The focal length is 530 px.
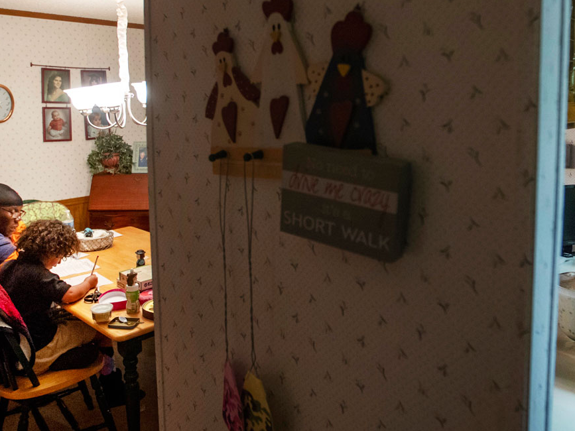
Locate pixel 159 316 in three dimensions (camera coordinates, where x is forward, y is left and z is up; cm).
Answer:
(148, 34, -27)

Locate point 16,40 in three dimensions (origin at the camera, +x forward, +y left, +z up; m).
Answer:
(5.20, 2.58, 1.69)

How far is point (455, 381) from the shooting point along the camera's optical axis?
0.83 m

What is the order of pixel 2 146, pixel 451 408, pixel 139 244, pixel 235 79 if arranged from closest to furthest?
pixel 451 408, pixel 235 79, pixel 139 244, pixel 2 146

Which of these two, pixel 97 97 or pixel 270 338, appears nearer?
pixel 270 338

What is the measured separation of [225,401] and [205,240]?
1.20 ft

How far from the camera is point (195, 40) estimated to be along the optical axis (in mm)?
1199

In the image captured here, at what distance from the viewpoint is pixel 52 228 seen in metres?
2.68

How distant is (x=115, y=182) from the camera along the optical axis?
5702 millimetres

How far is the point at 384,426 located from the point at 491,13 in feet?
2.34

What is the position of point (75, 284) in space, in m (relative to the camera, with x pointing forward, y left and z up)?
(3.04, 1.16, -0.37)

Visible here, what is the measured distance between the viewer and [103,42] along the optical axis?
19.2ft

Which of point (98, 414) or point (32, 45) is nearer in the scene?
point (98, 414)

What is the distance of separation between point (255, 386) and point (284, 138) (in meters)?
0.51

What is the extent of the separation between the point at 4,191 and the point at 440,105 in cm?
298

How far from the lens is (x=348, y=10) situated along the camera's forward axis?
2.89 ft

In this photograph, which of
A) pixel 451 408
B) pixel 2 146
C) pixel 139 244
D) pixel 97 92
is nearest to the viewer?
pixel 451 408

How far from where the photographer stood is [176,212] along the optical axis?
4.42 ft

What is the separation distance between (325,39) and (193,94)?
423 mm

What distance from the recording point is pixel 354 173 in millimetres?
856

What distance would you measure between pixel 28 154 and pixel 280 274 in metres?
5.08

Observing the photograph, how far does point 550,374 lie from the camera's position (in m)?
0.81

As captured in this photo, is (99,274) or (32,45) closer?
(99,274)
